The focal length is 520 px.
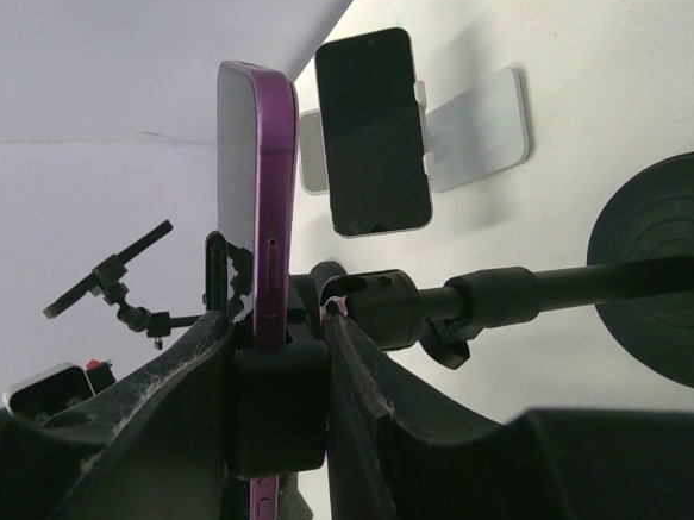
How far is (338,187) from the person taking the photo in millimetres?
365

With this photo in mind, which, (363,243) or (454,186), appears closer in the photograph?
(454,186)

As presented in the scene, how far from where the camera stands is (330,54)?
37.1 cm

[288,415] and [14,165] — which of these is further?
[14,165]

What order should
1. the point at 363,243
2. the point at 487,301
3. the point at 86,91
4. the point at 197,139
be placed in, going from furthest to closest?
1. the point at 197,139
2. the point at 86,91
3. the point at 363,243
4. the point at 487,301

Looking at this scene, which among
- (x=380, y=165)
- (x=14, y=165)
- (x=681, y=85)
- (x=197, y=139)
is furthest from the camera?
(x=197, y=139)

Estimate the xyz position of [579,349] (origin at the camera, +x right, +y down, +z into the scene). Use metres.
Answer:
(0.139, 0.054, 0.329)

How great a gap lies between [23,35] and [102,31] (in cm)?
8.5

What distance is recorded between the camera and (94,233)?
30.79 inches

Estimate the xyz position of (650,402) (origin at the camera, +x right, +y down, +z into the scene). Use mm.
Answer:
(160, 76, 292)

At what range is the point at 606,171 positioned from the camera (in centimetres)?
30.6

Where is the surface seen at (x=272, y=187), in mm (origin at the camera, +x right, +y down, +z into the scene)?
(-16, -16, 110)

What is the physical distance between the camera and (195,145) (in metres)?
0.884

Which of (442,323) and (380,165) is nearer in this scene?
(442,323)

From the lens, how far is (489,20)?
1.231 feet

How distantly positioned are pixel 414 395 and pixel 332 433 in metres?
0.041

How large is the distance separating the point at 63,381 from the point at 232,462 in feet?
0.669

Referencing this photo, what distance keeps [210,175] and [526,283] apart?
0.770m

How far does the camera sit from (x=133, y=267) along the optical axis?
0.802 metres

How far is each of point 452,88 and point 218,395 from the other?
1.182 ft

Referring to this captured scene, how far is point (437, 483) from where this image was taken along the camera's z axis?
50 mm

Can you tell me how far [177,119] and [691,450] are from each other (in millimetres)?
841

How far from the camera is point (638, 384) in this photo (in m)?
0.297
